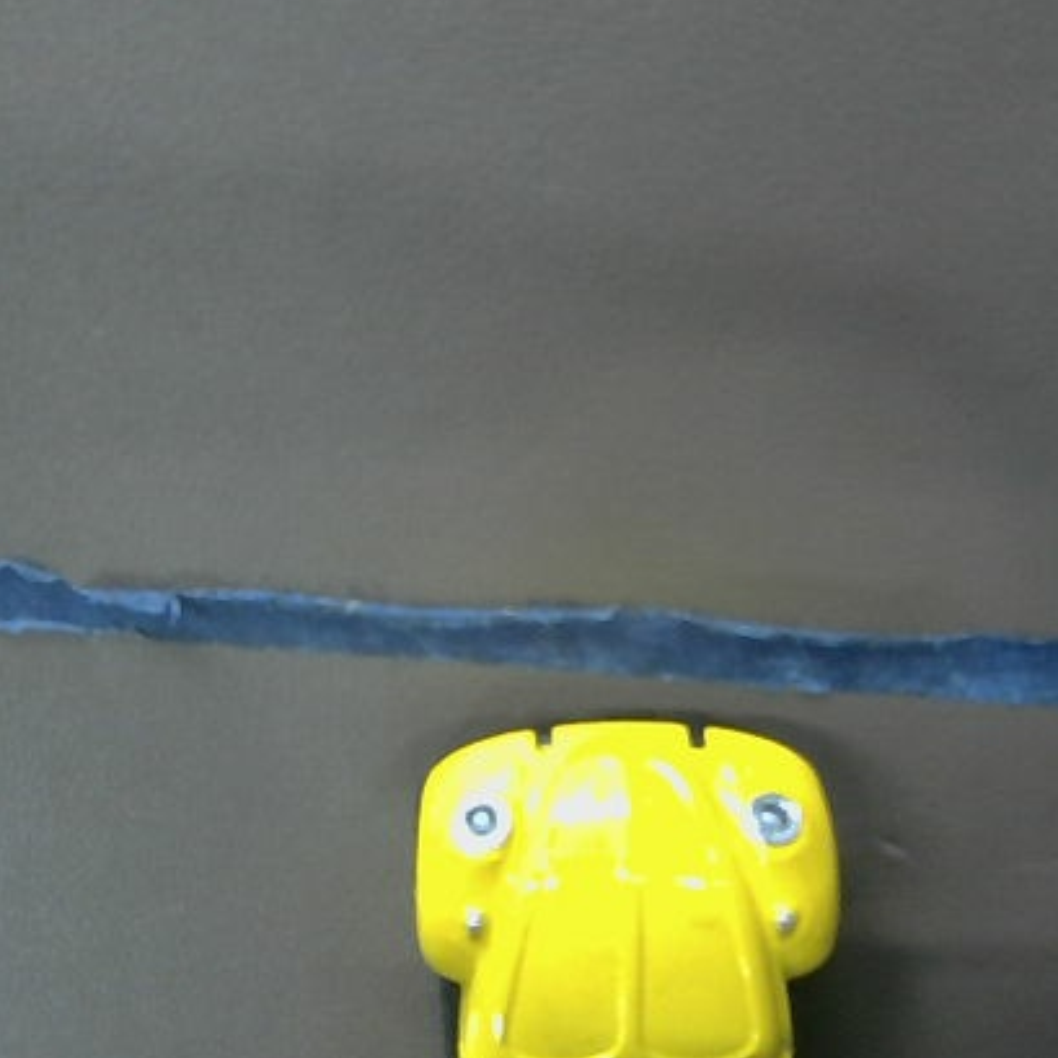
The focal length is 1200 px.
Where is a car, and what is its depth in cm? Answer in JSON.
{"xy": [629, 878], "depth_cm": 13.0}
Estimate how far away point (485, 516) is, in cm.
13.4
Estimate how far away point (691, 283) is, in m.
0.121
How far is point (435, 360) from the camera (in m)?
0.125
